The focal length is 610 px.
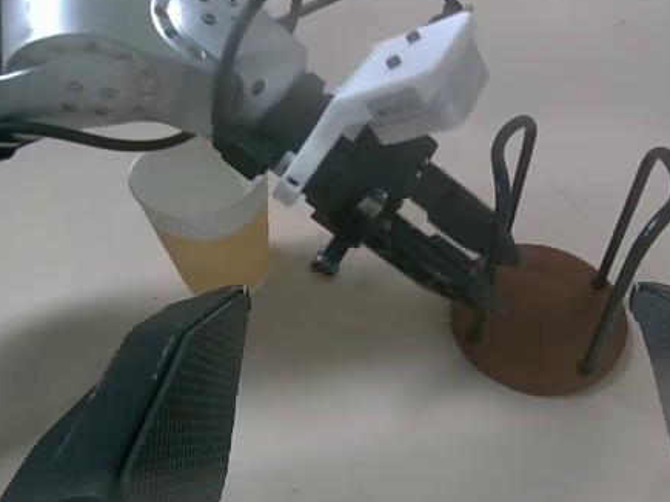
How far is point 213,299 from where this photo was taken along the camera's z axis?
3.63 inches

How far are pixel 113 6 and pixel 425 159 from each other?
0.145m

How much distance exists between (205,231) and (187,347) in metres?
0.241

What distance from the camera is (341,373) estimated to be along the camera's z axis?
0.333 meters

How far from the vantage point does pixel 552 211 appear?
1.318ft

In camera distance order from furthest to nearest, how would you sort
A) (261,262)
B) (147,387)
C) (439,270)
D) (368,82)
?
(261,262)
(439,270)
(368,82)
(147,387)

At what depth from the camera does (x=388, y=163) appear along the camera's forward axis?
0.265 m

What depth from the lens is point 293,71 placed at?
0.261m

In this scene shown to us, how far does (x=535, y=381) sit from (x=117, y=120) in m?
0.243

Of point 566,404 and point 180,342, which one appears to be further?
point 566,404

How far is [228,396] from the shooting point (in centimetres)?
9.3

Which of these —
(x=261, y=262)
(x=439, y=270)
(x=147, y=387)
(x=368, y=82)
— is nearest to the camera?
(x=147, y=387)

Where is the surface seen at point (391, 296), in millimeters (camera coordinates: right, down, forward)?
(35, 28, 364)

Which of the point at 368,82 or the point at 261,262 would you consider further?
the point at 261,262

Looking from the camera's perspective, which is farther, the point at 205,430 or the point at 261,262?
the point at 261,262

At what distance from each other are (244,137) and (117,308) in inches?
6.55

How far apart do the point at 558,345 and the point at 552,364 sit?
13 millimetres

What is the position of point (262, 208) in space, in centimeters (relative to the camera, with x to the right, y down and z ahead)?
(-3.8, -2.2, 33.1)

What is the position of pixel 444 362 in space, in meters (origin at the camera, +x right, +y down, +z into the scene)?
(0.061, 0.062, 0.334)

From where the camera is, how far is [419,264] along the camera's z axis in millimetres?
282

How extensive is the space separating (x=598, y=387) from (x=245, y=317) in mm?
276

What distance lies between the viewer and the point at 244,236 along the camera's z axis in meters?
0.326

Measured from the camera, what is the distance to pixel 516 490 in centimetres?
28.7
